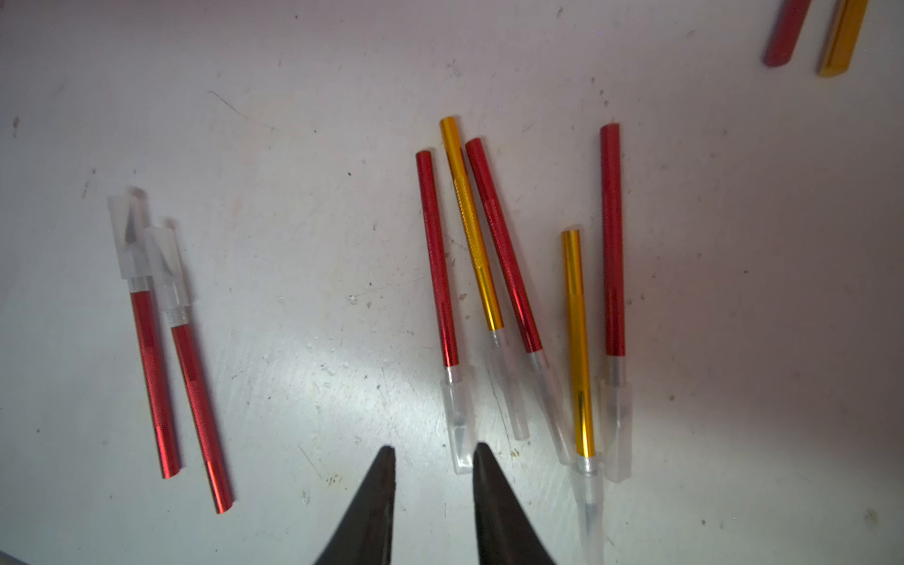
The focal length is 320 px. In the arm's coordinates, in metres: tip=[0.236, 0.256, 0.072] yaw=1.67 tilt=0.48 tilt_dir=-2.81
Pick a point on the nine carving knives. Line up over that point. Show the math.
Nine carving knives: pixel (509, 273)
Where the gripper would land: (452, 392)
Offset right in the image ≈ 0.027 m
Offset up in the image ≈ 0.056 m
Image right, in the arm's axes = (cos(yaw), sin(yaw)) = (cos(1.67), sin(1.67)) = (-0.099, 0.995)
Image up, in the arm's axes = (-sin(yaw), cos(yaw)) = (-0.995, -0.099)
Move = offset right × image right + offset up × image up = 0.027 × (-0.099, 0.995) + 0.056 × (-0.995, -0.099) = (-0.058, 0.021) m
New position = tip + move = (0.236, 0.256) + (-0.058, 0.021) = (0.178, 0.277) m
Length of the move = √((-0.058)² + 0.021²) = 0.062 m
Lined up already (within 0.02 m)? 0.062 ≥ 0.02, so no
